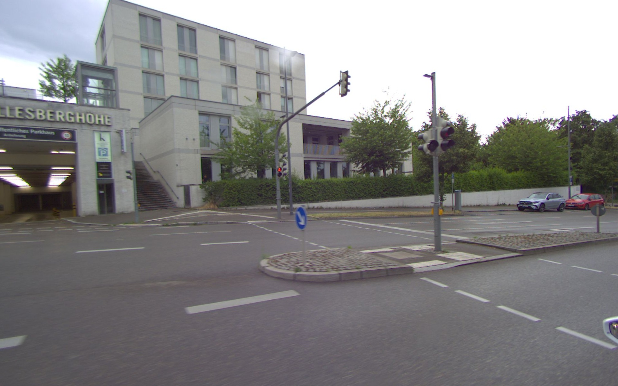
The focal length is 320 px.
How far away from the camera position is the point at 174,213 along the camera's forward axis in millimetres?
18975

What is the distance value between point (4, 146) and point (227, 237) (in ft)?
77.7

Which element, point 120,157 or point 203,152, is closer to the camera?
point 120,157

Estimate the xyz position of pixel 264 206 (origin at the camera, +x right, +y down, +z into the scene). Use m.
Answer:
(-3.40, 0.78, 22.90)

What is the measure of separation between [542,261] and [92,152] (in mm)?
24868

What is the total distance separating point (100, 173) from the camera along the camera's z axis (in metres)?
21.7

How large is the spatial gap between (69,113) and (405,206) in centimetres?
2506

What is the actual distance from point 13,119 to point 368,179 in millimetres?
24566

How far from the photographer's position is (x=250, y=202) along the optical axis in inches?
913

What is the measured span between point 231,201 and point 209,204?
1.61m

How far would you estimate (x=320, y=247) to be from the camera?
7072 millimetres

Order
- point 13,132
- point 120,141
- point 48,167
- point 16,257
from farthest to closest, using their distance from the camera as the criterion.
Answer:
1. point 48,167
2. point 120,141
3. point 13,132
4. point 16,257

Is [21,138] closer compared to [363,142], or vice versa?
[21,138]

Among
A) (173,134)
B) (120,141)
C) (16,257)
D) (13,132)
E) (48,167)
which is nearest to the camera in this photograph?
(16,257)

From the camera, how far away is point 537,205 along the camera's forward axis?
1108 inches

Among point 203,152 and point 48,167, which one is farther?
point 48,167

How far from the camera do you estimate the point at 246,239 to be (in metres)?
9.55

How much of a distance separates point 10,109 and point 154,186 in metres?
10.1

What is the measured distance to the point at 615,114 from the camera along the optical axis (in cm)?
5502

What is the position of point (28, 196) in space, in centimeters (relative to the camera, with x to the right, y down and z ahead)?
(-5795, 20, 6501)

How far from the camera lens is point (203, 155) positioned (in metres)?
26.7

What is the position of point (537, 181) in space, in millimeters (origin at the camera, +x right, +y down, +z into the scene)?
(27528, -1640, 38640)

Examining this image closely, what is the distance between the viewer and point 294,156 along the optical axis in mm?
32487
